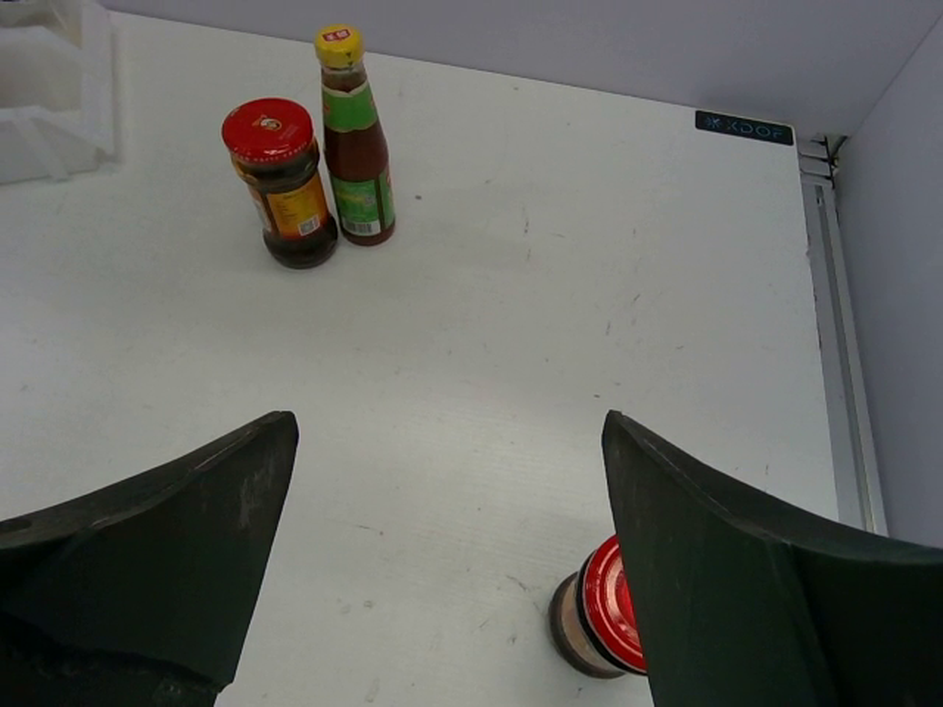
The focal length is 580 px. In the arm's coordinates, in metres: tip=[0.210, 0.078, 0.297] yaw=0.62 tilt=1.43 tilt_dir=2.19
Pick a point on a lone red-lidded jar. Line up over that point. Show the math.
Lone red-lidded jar: pixel (604, 626)
Spot straight below the gripper: (453, 601)
Offset right in the picture ≈ 0.072 m
Offset up in the picture ≈ -0.030 m
Picture right, in the arm's axes = (cos(yaw), sin(yaw)) = (cos(0.62), sin(0.62)) = (0.814, 0.581)
Picture up, in the arm's axes = (-sin(yaw), cos(yaw)) = (-0.581, 0.814)
Move = offset right × picture right + offset up × picture up = 0.072 × (0.814, 0.581) + (-0.030) × (-0.581, 0.814) = (0.076, 0.017) m
New position = tip + move = (0.210, 0.078) + (0.076, 0.017) = (0.286, 0.095) m
Distance to move = √(0.076² + 0.017²) = 0.078 m
Lined up to begin with (within 0.02 m)? 0.078 ≥ 0.02, so no
